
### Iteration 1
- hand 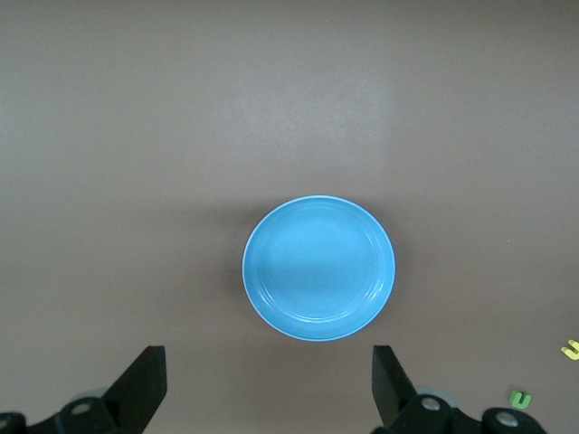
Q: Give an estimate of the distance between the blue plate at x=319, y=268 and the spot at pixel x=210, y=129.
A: Around 9.1 inches.
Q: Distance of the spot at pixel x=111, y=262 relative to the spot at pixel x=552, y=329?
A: Around 24.7 inches.

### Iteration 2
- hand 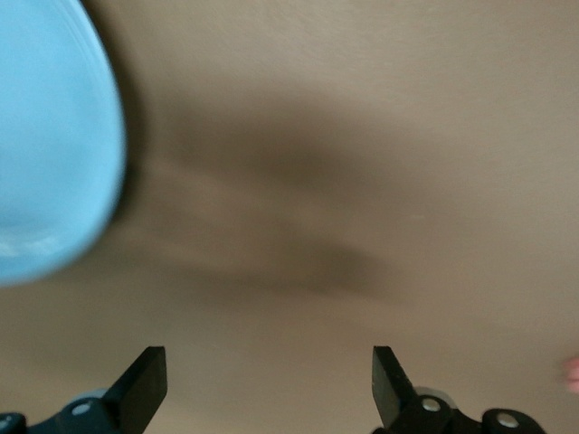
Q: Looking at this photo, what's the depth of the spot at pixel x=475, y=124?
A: Around 7.6 inches.

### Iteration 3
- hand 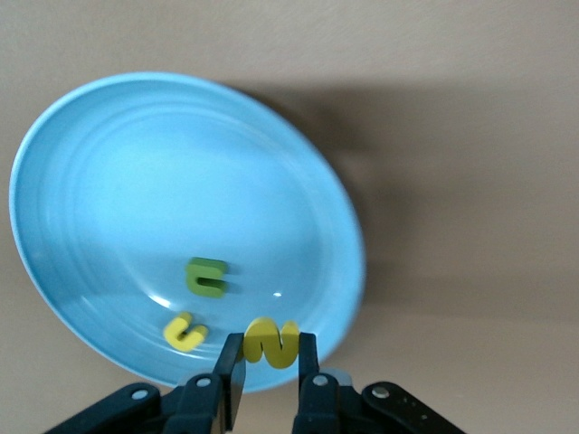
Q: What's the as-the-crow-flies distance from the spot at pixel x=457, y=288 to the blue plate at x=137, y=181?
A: Around 7.7 inches.
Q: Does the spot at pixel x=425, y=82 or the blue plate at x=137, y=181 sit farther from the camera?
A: The blue plate at x=137, y=181.
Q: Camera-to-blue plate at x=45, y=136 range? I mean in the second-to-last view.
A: Around 7.5 inches.

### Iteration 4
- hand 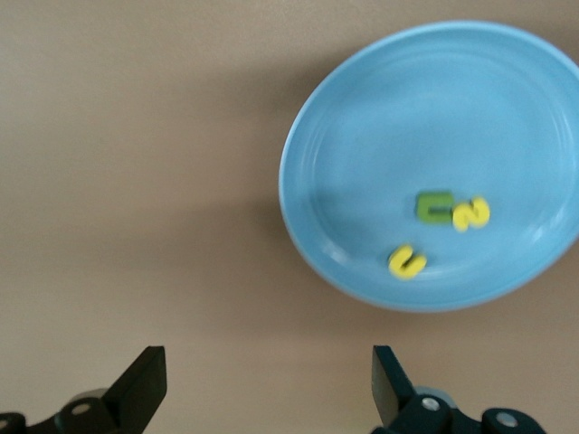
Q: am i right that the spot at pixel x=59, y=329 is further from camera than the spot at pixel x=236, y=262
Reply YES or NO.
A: YES.
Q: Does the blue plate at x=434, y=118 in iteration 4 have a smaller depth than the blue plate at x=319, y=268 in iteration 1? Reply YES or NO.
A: YES.
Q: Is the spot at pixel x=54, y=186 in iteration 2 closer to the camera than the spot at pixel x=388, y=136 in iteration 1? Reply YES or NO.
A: YES.
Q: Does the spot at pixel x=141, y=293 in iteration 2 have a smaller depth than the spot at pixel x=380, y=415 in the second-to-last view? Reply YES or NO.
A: NO.
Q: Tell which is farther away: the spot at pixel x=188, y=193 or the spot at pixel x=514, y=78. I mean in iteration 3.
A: The spot at pixel x=188, y=193.
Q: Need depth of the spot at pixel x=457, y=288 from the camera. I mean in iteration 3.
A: Around 8.1 inches.
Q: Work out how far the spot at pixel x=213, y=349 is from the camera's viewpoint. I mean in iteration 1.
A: Around 19.8 inches.
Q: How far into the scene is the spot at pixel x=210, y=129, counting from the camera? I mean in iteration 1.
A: Around 17.7 inches.
